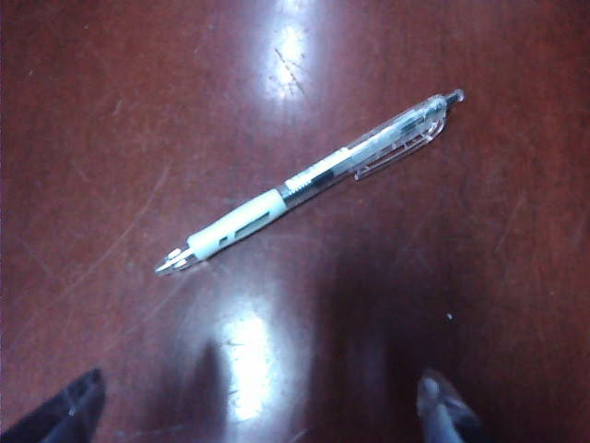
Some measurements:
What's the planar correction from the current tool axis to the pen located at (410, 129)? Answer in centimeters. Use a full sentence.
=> The in-plane displacement from the gripper axis to the pen located at (410, 129) amounts to 5.3 centimeters to the right and 2.9 centimeters up.
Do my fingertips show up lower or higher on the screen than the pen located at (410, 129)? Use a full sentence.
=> In the image, the fingertips appear lower than the pen located at (410, 129).
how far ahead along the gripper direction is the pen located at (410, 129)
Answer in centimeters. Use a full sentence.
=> The forward distance from the fingertips along the gripper's pointing direction to the pen located at (410, 129) is 10.6 centimeters.
